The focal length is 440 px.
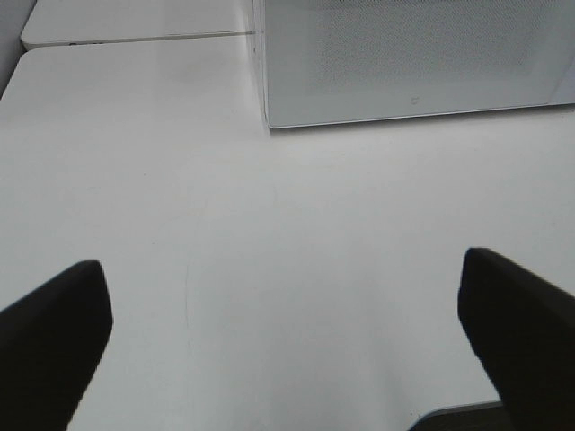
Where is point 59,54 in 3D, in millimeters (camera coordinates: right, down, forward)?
(-336, -210, 665)

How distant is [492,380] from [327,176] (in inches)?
15.59

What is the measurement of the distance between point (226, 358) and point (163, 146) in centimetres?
27.3

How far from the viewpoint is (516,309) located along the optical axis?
0.315 feet

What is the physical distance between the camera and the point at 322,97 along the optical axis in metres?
0.51

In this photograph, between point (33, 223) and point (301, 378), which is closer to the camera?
point (301, 378)

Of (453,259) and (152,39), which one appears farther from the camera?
(152,39)

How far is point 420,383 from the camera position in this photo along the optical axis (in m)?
0.35

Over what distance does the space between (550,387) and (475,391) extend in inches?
11.92

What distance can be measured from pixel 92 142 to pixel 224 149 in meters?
0.16

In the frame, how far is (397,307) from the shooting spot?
0.39 m

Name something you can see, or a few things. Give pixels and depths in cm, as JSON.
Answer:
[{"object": "white box-shaped microwave oven", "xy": [404, 54], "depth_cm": 48.1}, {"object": "bare white tabletop", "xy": [269, 225], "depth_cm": 45.4}]

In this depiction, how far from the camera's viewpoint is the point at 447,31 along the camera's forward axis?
46.8cm

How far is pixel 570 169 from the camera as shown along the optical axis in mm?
502

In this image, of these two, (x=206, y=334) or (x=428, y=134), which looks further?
(x=428, y=134)

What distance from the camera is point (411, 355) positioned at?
0.37 m

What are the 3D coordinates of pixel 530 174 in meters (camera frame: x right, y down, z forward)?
(0.272, -0.024, 0.497)

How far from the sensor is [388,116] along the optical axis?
54.6 cm
